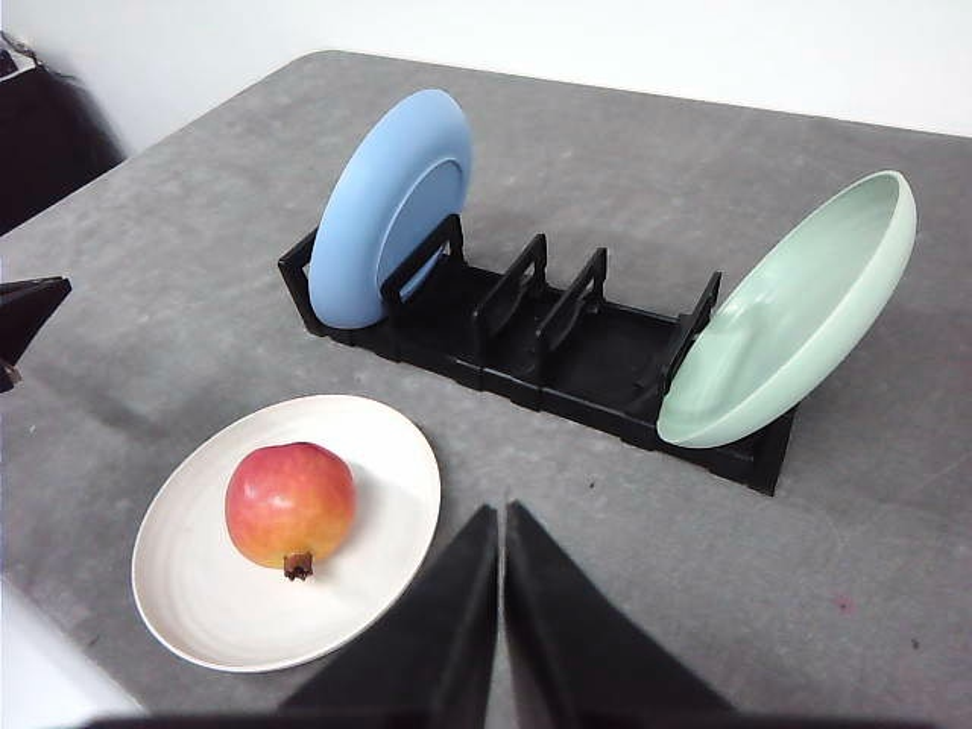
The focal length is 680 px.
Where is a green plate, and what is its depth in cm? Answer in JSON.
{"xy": [801, 310], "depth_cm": 45.2}
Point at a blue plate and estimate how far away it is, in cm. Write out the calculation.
Pixel: (403, 181)
Opposite edges: (315, 309), (459, 109)
Apparent span = √((459 − 315)² + (309 − 109)²) = 246 px
Real span ≈ 18.0 cm
Depth = focal length × real span ÷ apparent span = 680 × 18.0 ÷ 246 = 49.8 cm
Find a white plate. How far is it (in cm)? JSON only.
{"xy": [228, 614], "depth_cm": 42.3}
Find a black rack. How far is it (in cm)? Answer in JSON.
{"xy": [574, 356], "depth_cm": 54.1}
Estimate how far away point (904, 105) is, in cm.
68.9
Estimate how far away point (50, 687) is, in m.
0.414
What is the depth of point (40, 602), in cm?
45.6
